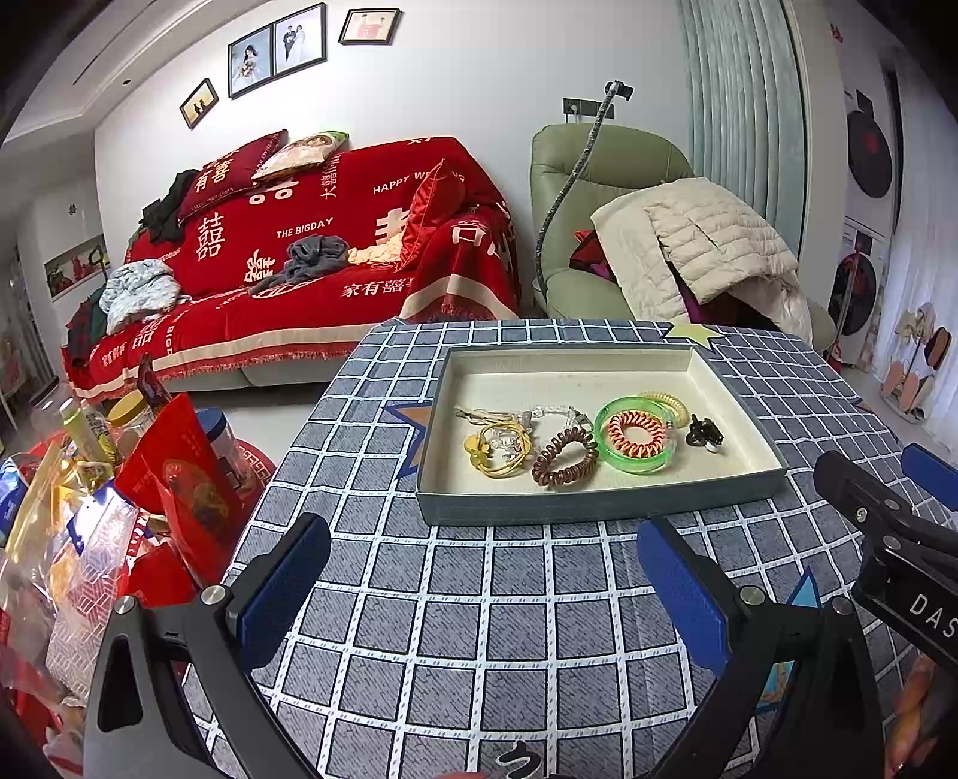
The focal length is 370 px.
The actual distance between the grey checked cloth @ (434, 648) and the tray @ (584, 377) is close to 0.311 m.
The real width of the brown coil @ (576, 471) is roughly 0.038 m.
